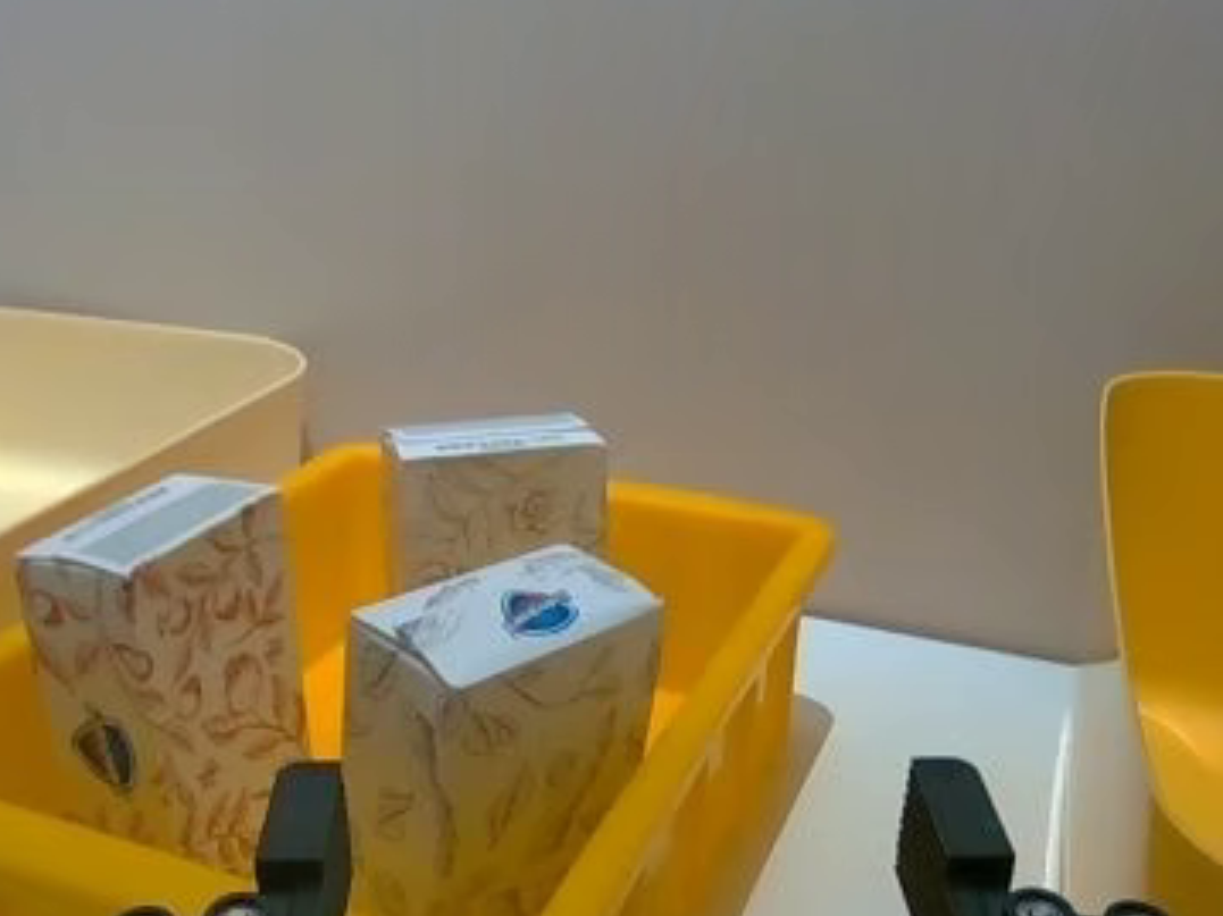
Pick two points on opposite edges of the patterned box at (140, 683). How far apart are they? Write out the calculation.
True span ≈ 6.6 cm
Edges: (44, 694), (298, 665)
Span in the image = √((298 - 44)² + (694 - 665)²) = 256 px
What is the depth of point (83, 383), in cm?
61.7
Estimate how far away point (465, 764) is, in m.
0.268
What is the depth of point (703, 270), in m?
0.498
